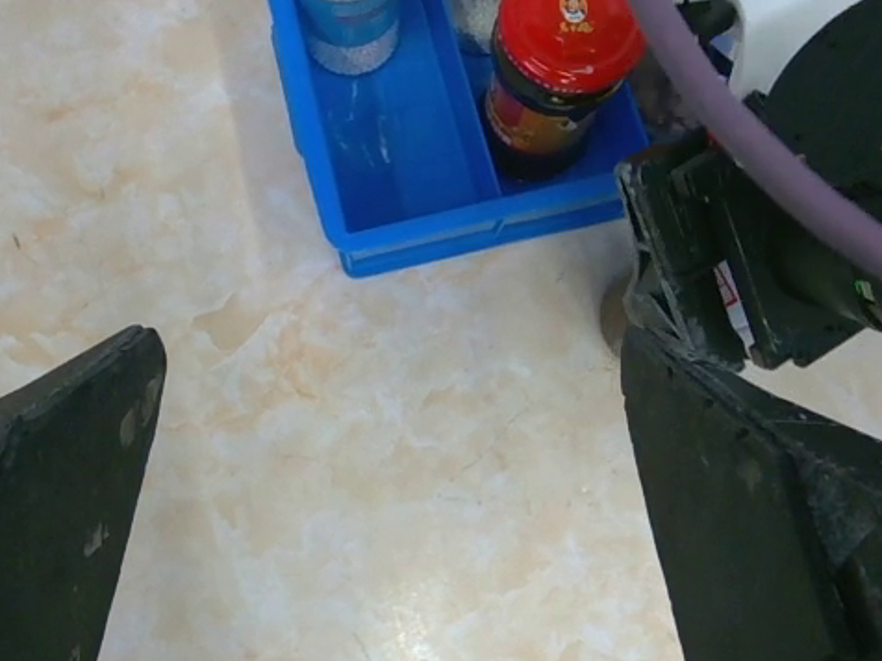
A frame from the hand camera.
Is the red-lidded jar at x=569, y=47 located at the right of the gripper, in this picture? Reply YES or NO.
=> YES
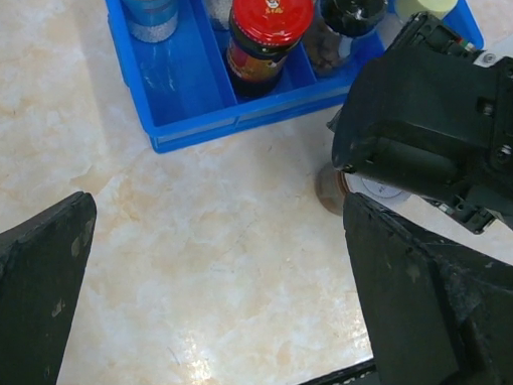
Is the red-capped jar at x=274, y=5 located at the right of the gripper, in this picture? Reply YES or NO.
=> YES
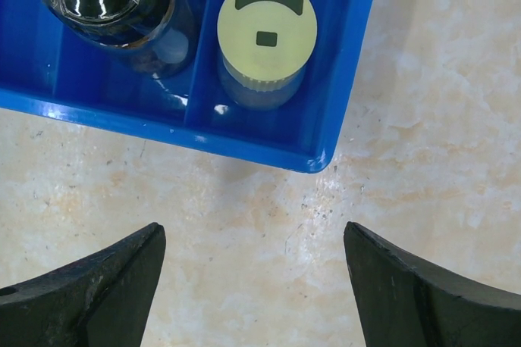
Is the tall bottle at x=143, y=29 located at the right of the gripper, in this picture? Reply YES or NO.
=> NO
